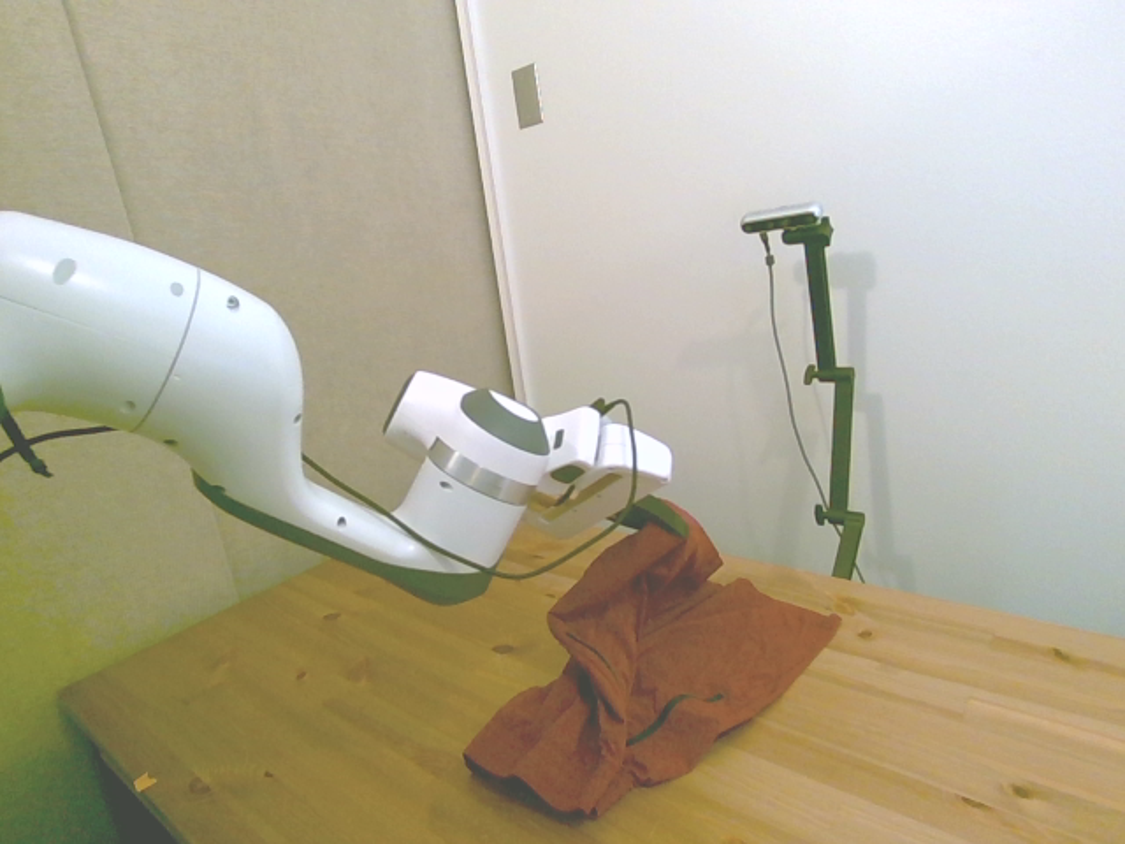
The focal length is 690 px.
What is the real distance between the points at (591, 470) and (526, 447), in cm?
11.4
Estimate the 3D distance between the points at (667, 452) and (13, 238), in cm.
50.6
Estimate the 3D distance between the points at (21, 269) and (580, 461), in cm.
41.6
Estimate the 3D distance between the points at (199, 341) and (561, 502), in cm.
38.2
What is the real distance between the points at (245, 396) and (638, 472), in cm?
35.3
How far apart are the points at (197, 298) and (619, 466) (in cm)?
37.2
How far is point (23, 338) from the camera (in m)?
0.361
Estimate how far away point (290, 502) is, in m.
0.477
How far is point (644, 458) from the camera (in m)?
0.643
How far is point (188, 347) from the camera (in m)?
0.395
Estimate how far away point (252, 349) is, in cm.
42.0
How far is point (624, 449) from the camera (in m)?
0.639
